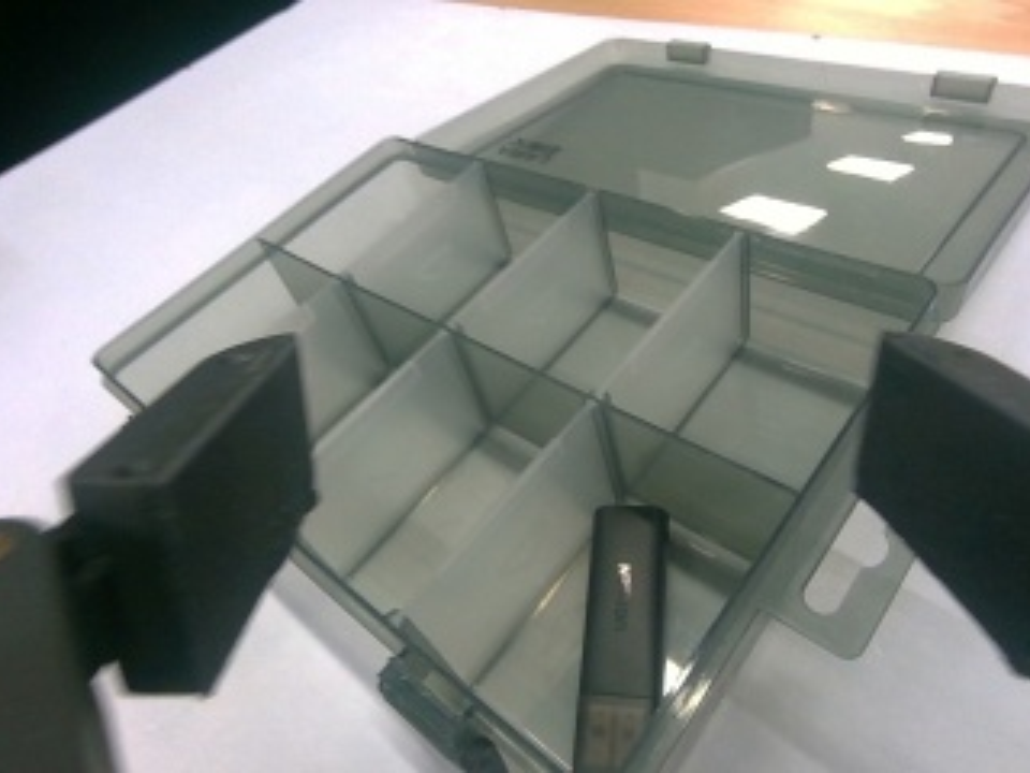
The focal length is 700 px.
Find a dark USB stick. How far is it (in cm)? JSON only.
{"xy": [619, 636], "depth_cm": 15.1}
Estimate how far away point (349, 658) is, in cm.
17.3
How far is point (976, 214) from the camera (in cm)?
22.3
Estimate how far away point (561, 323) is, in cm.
21.8
